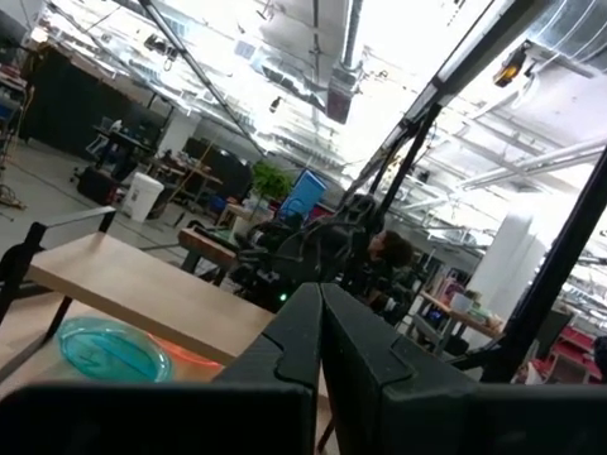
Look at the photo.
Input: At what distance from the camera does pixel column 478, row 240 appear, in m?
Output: 4.80 m
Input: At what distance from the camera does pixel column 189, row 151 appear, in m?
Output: 5.19 m
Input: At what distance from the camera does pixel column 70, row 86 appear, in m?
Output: 5.02 m
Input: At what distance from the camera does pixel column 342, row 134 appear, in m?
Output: 4.99 m
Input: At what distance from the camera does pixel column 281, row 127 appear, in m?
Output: 5.10 m
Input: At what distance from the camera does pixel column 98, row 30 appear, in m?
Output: 4.90 m
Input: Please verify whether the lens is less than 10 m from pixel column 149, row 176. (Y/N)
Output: Y
